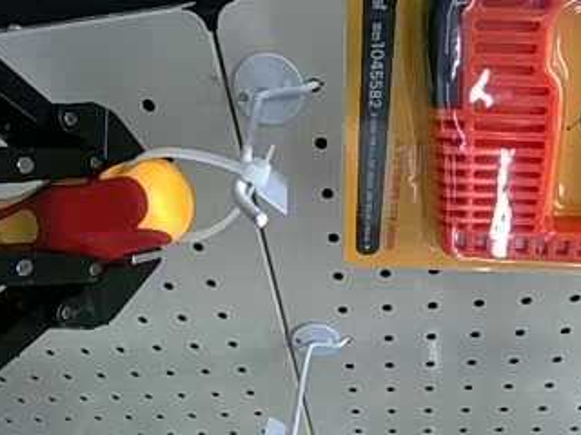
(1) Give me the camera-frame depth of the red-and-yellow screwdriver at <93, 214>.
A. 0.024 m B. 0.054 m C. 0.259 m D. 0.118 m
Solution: D
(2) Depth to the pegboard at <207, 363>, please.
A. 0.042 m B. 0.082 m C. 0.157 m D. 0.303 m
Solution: D
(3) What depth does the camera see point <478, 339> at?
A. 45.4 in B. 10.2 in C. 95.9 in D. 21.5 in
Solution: B
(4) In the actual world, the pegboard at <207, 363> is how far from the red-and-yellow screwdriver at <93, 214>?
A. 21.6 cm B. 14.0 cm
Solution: A
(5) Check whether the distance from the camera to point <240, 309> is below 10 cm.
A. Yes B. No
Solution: B
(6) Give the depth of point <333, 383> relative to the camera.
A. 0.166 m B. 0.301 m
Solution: B
